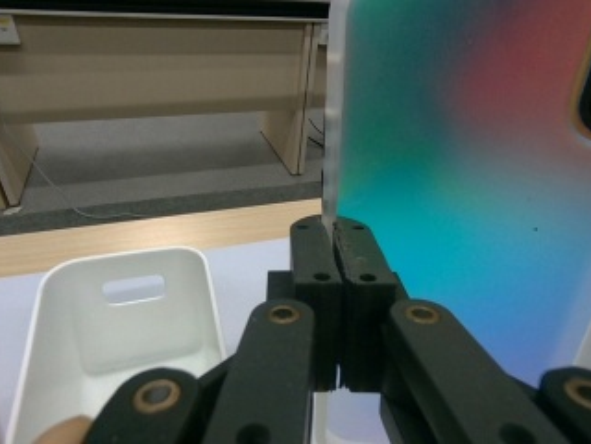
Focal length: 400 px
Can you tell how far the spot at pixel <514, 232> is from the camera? Roughly 0.14 metres from the viewpoint.
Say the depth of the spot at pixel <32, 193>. Roughly 1.58 metres from the viewpoint.
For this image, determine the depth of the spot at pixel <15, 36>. Estimated at 1.26 metres.
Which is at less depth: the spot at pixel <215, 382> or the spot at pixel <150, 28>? the spot at pixel <215, 382>
